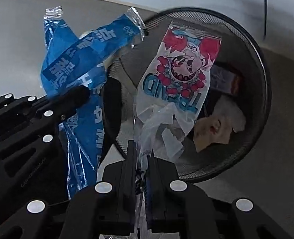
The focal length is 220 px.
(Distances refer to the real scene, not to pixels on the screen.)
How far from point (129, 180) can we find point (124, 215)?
0.068ft

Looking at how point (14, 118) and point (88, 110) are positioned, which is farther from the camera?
point (88, 110)

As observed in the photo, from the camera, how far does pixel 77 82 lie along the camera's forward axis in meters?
0.19

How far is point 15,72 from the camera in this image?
102.5 centimetres

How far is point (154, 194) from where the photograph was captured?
0.09 m

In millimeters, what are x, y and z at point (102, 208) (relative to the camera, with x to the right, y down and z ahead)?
(-16, 34, 75)

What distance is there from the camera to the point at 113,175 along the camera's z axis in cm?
9.6

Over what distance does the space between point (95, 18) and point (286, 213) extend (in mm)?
863

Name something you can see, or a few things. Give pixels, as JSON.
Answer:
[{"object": "black mesh bin", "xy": [261, 74]}, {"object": "printed clear wrapper", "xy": [177, 74]}]

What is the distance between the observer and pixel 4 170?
0.11 m

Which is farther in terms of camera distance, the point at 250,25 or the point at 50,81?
the point at 250,25

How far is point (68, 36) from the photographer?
0.18 metres

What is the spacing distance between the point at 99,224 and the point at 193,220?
0.107 ft

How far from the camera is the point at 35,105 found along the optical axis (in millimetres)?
163

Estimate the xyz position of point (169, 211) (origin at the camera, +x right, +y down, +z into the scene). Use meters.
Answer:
(0.009, 0.035, 0.077)

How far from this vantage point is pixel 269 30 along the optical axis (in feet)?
1.01

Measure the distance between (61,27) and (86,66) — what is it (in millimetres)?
46

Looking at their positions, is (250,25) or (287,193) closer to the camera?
(250,25)
